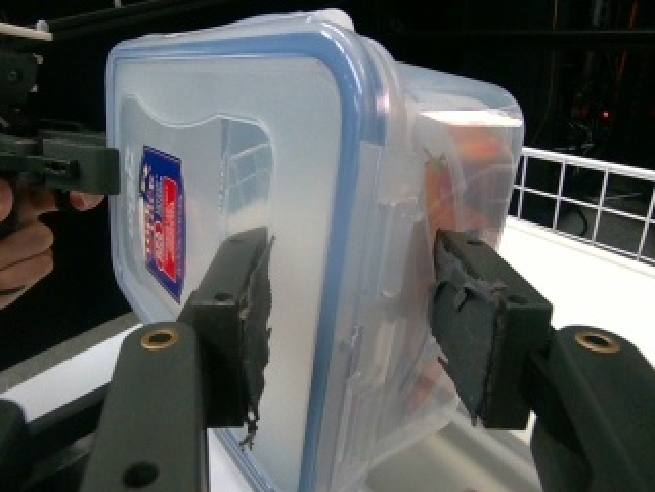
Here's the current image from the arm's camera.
<question>Estimate the distance from the camera to the spot at pixel (x=1, y=68).
A: 0.45 metres
B: 0.08 metres
C: 0.25 metres
D: 0.14 metres</question>
<answer>C: 0.25 metres</answer>
<question>How far does the spot at pixel (x=414, y=404) sit from the wall at (x=471, y=162)?
A: 0.07 metres
B: 0.03 metres
C: 0.34 metres
D: 0.16 metres</question>
<answer>A: 0.07 metres</answer>
<question>Depth of the wall at (x=471, y=162) from the viewer?
A: 0.40 metres
B: 0.21 metres
C: 0.06 metres
D: 0.11 metres</question>
<answer>D: 0.11 metres</answer>
<question>How far away does the spot at pixel (x=326, y=169) sit from the point where this was shot?
A: 0.09 metres
B: 0.04 metres</question>
<answer>A: 0.09 metres</answer>
